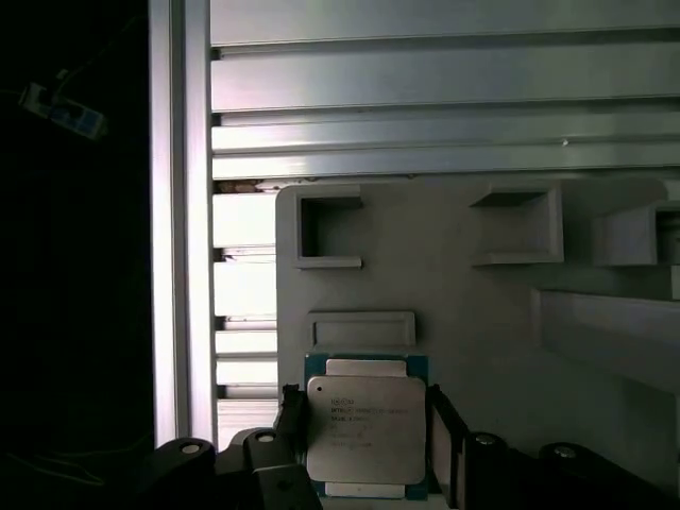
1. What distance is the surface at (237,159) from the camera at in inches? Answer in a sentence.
The surface at (237,159) is at a depth of 9.7 inches.
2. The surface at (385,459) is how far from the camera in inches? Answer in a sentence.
The depth of the surface at (385,459) is 5.8 inches.
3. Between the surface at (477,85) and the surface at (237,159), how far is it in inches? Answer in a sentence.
The distance of the surface at (237,159) from the surface at (477,85) is about 5.7 inches.
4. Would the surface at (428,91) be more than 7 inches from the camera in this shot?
Yes.
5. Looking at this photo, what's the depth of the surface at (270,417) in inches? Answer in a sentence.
The distance between the lens and the surface at (270,417) is 9.5 inches.
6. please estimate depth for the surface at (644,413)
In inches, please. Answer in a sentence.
From where the picture was taken, the surface at (644,413) is about 8.9 inches away.
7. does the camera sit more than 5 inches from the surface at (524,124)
Yes.
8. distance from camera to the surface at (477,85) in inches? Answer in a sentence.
From the lens, the surface at (477,85) is about 9.5 inches away.
